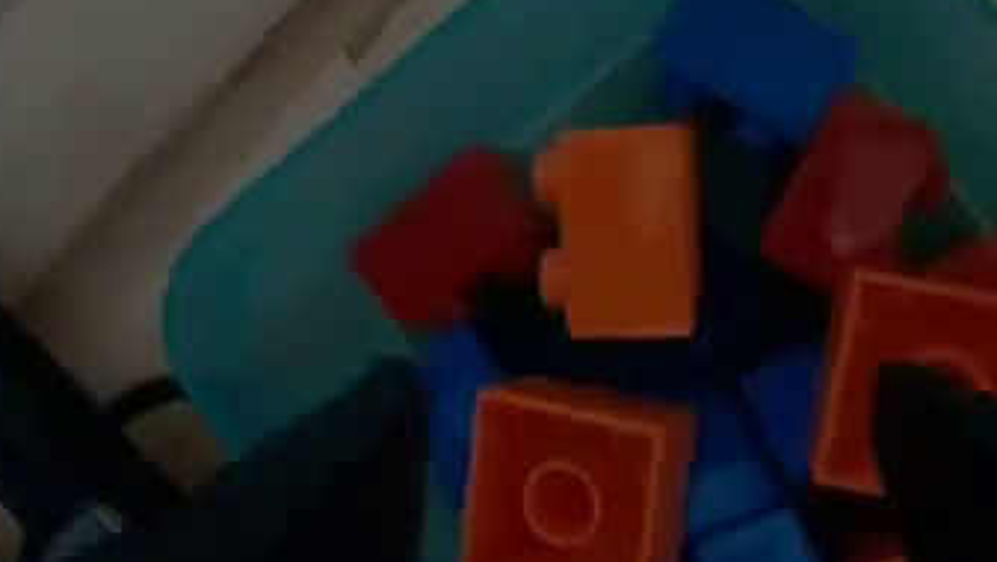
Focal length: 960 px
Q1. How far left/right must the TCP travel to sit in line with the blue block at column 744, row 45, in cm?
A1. right by 1.8 centimeters

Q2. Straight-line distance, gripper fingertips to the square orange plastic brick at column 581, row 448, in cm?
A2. roughly 4.9 centimeters

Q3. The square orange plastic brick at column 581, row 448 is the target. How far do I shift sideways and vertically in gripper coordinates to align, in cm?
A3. left by 1.0 centimeters / down by 2.9 centimeters

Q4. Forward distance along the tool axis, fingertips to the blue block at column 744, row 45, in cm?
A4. roughly 6.8 centimeters

